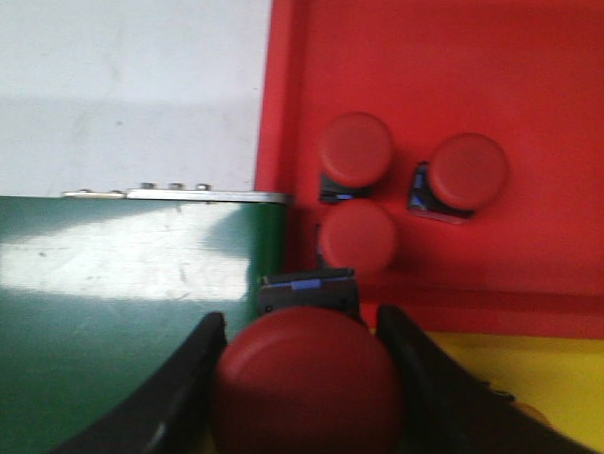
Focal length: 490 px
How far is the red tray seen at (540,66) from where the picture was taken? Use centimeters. roughly 32.0 centimeters
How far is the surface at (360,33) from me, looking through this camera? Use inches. roughly 12.7 inches
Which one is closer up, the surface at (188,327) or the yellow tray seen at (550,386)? the surface at (188,327)
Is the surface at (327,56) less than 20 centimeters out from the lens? no
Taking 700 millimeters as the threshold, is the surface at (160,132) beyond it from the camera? no
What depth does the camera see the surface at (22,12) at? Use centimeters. roughly 32.5 centimeters
